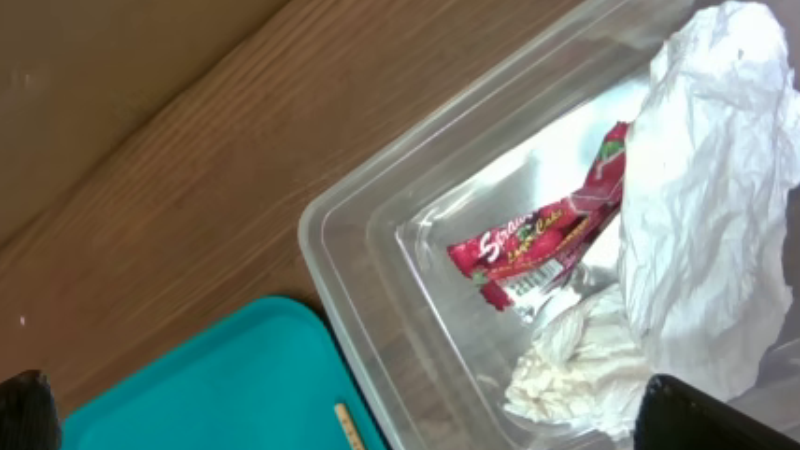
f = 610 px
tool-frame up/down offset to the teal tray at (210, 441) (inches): 11.7 down
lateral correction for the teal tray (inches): 4.1 to the left
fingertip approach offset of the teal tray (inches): 10.3
